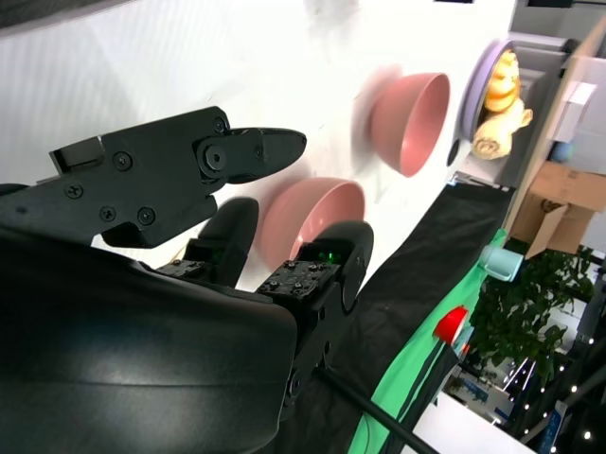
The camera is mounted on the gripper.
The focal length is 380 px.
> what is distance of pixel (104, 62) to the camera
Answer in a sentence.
Seen from the camera, pixel (104, 62) lies at a depth of 18.5cm.
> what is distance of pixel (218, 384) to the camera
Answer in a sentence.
Seen from the camera, pixel (218, 384) lies at a depth of 7.1cm.
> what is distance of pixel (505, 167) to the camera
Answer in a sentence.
Seen from the camera, pixel (505, 167) lies at a depth of 168.6cm.
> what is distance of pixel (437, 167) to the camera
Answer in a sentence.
Seen from the camera, pixel (437, 167) lies at a depth of 70.2cm.
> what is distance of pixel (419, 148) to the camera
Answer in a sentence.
Seen from the camera, pixel (419, 148) lies at a depth of 46.4cm.
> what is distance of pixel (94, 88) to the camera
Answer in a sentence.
Seen from the camera, pixel (94, 88) lies at a depth of 18.6cm.
